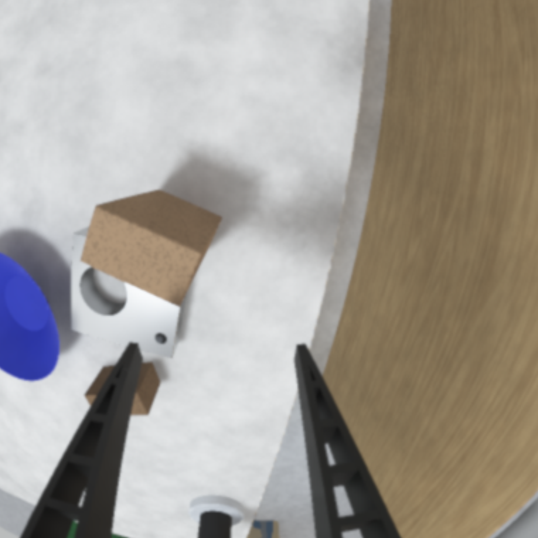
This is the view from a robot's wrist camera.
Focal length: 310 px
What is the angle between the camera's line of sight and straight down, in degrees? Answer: 18 deg
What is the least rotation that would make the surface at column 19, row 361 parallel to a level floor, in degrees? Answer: 47 deg
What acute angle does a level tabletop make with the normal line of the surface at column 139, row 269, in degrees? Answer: 90 deg
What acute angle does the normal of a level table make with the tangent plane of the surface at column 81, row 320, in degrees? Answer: 90 deg
